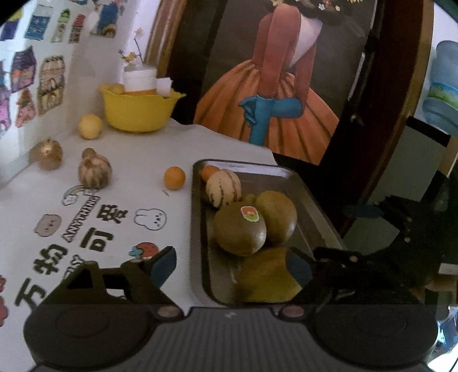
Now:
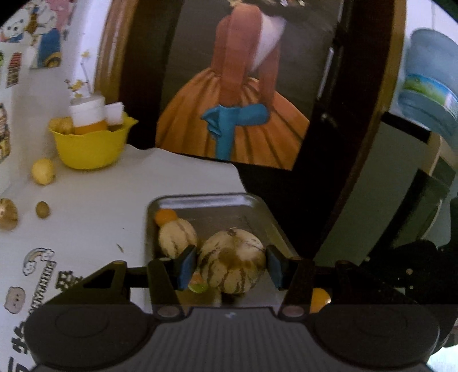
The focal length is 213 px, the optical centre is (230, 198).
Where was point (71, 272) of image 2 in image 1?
[115, 206]
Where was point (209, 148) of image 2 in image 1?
[243, 134]
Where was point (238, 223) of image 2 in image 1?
[276, 189]
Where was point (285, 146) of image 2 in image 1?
[314, 141]
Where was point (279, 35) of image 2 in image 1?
[316, 36]
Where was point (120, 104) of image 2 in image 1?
[169, 79]
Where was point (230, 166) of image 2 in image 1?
[265, 148]
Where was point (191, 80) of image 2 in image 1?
[232, 69]
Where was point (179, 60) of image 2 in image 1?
[222, 49]
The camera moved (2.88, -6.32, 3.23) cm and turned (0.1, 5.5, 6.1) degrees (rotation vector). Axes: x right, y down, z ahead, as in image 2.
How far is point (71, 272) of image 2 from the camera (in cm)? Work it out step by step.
Same point in image 1: (115, 206)
Lens distortion: too large to triangulate
Depth by eye ≈ 19.3 cm
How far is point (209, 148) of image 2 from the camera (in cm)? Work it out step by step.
Same point in image 1: (243, 134)
Lens distortion: small
With the camera's turn undone = (243, 134) rotated by (-0.1, -5.5, -6.1) degrees = (216, 134)
Shift in y = 134 - 148 = -14 px
Pixels from centre = 134 - 198 = -64 px
Depth = (focal length * move down - pixels from centre * move ahead) / shift = (213 * (-6.32) - (-64) * 3.23) / (-14) = (-1346.16 - (-206.72)) / (-14) = -1139.44 / (-14) = 81.4 cm
